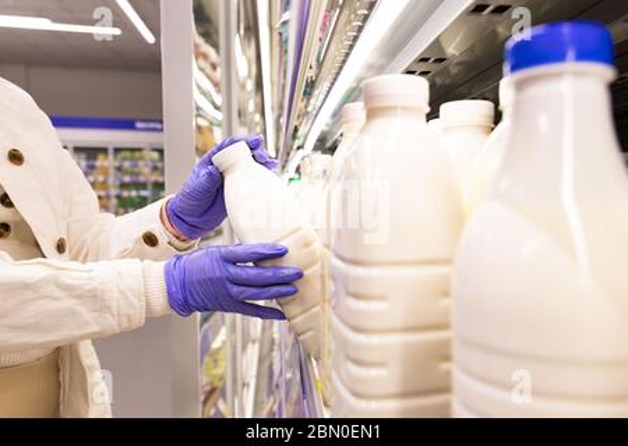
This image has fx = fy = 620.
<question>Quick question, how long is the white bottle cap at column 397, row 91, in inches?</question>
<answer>I make the white bottle cap at column 397, row 91 about 1.6 in.</answer>
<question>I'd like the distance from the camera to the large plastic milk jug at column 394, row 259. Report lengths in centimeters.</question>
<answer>Roughly 34.8 cm from the viewpoint.</answer>
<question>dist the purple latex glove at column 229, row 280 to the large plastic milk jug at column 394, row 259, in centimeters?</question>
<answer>Roughly 34.5 cm.</answer>
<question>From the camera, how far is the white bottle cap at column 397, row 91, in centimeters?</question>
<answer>Its depth is about 36.7 cm.</answer>
